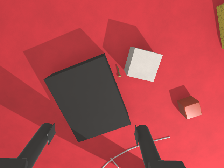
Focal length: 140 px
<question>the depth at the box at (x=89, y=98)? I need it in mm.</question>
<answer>It's about 293 millimetres away.</answer>
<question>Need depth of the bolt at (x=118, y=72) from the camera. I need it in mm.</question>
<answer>It's roughly 328 millimetres from the lens.</answer>
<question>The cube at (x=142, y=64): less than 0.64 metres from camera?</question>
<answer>yes</answer>
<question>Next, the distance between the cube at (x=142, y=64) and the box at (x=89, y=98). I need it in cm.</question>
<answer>My estimate is 13 centimetres.</answer>
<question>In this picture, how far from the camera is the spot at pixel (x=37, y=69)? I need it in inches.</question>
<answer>The depth is 13 inches.</answer>
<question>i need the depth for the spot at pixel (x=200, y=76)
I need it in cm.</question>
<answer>The spot at pixel (x=200, y=76) sits about 34 centimetres away.</answer>
